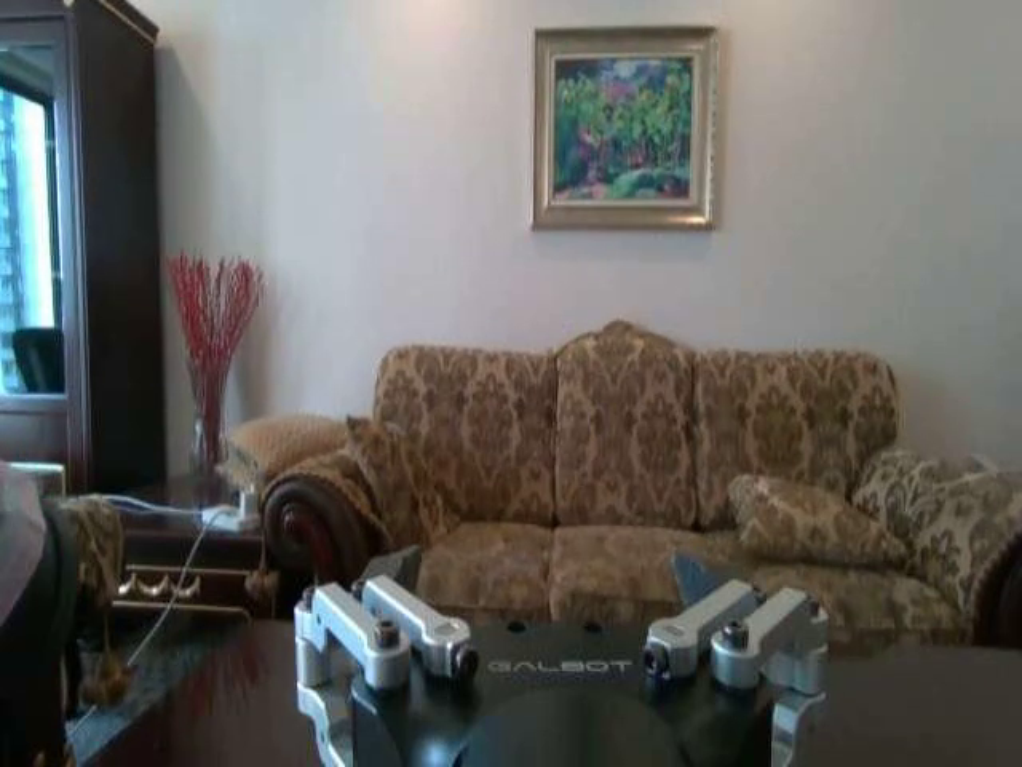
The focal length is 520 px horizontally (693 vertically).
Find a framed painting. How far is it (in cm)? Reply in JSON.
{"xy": [626, 96], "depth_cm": 222.4}
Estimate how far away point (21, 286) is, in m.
2.081
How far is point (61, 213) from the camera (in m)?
2.006
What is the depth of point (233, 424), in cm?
243.3
